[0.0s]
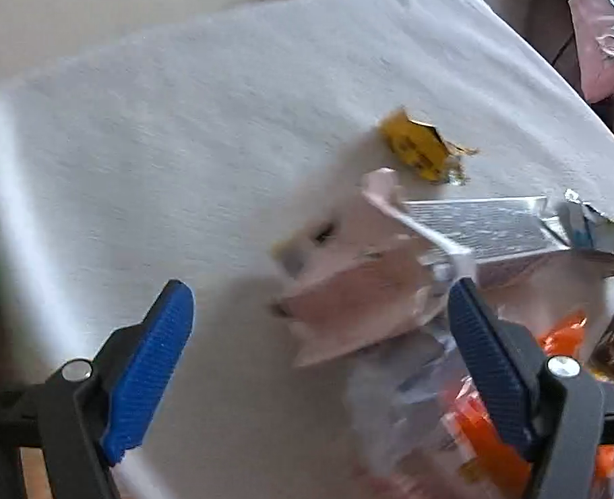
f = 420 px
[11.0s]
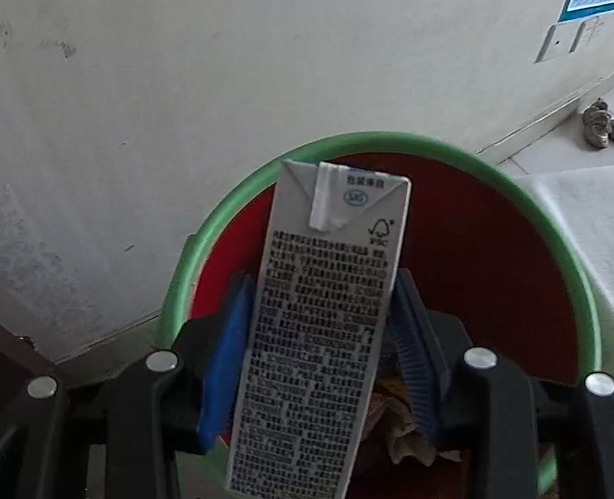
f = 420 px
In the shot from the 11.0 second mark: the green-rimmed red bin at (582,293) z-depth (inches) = 8.1
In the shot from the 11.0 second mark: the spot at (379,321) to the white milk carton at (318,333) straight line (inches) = 0.7
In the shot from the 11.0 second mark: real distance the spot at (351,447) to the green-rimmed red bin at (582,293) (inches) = 7.1
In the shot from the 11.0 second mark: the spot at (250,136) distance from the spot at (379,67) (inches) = 6.8
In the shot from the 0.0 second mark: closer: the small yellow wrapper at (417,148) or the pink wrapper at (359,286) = pink wrapper
